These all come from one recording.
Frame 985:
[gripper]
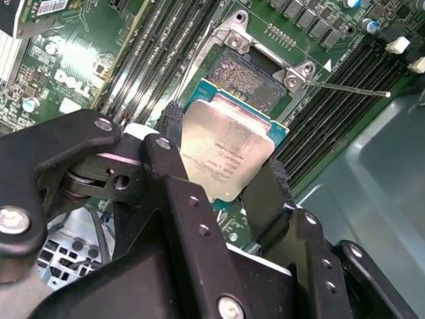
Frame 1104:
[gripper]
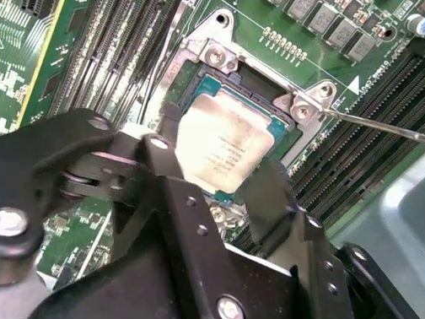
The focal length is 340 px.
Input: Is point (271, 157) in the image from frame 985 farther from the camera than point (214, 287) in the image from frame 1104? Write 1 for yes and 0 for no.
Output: 1
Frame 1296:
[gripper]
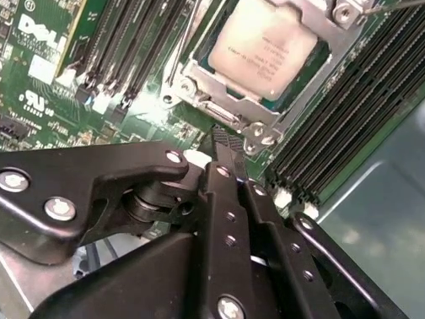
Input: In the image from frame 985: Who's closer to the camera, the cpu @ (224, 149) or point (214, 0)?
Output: The cpu @ (224, 149)
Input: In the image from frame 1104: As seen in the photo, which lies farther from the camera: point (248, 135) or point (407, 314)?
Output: Point (248, 135)
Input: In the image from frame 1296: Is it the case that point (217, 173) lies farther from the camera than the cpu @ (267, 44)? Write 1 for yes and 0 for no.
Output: 0
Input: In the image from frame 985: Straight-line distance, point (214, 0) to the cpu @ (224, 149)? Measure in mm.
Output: 108 mm
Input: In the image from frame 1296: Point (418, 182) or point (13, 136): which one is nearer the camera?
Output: Point (418, 182)
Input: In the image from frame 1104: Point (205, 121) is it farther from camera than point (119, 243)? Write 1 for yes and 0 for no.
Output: 1
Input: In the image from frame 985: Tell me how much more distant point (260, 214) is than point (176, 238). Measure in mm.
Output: 66 mm
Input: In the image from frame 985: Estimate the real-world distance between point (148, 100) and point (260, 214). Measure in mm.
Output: 131 mm
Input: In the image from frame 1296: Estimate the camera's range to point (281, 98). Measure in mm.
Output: 185 mm
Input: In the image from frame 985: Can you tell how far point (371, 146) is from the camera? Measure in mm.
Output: 240 mm
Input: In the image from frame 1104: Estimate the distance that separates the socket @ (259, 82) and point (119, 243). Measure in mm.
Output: 94 mm
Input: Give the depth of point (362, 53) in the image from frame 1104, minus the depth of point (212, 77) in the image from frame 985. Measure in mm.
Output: -86 mm
